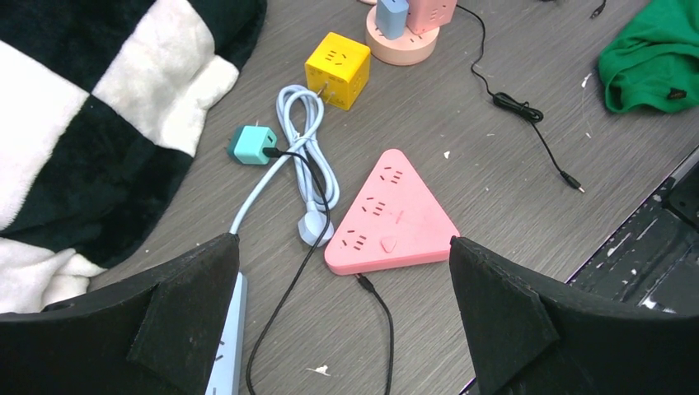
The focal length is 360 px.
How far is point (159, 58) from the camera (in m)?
0.367
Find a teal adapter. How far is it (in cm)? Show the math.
Pixel: (253, 139)
Endpoints: (229, 143), (274, 146)
Size in the image = sqrt((274 - 229)^2 + (146 - 143)^2) = 45 px
True size ≈ 5.1 cm
Distance from the camera = focal length * true size / size in the image = 360 * 5.1 / 45 = 40.8 cm
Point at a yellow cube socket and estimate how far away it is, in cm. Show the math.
Pixel: (338, 61)
Endpoints: (321, 96), (355, 41)
Size in the image = sqrt((355 - 321)^2 + (96 - 41)^2) = 65 px
True size ≈ 7.7 cm
Distance from the camera = focal length * true size / size in the image = 360 * 7.7 / 65 = 42.6 cm
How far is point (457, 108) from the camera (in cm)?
46.1
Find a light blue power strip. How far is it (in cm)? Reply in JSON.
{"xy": [224, 380], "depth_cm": 31.5}
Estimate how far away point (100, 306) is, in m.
0.073
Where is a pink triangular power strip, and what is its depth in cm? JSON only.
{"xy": [396, 230], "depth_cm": 35.7}
